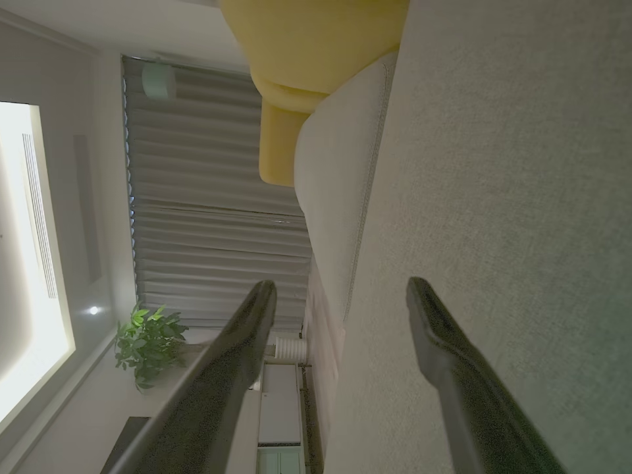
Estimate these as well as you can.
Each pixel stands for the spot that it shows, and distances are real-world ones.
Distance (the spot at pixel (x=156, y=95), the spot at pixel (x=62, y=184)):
3.8 ft.
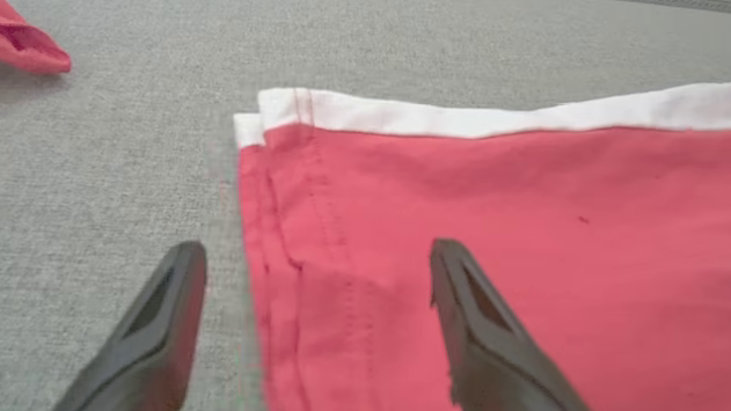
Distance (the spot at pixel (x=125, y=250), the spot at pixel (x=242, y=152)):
0.2 ft.
